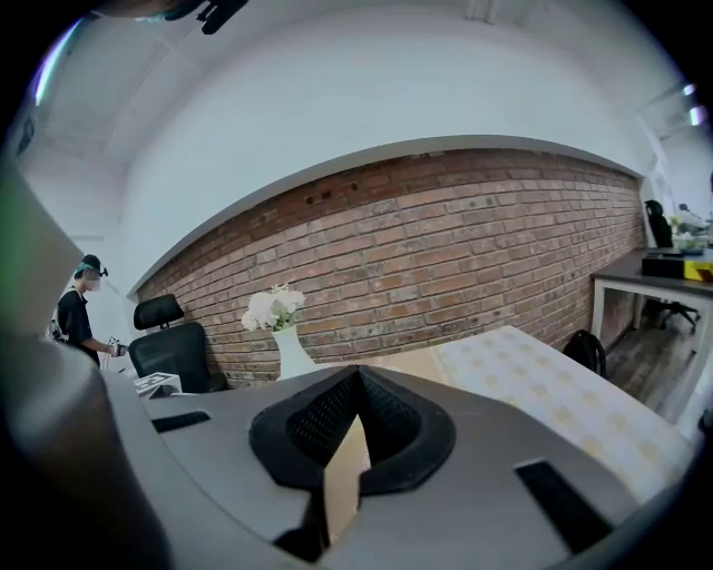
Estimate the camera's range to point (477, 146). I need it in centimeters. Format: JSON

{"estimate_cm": 47.8}

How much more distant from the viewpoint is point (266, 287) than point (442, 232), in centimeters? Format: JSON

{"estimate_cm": 13.5}

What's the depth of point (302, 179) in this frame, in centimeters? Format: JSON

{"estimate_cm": 57.5}

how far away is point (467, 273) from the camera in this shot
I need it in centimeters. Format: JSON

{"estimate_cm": 59.7}

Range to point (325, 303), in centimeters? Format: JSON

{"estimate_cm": 69.3}

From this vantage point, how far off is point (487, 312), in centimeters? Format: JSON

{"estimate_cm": 59.4}

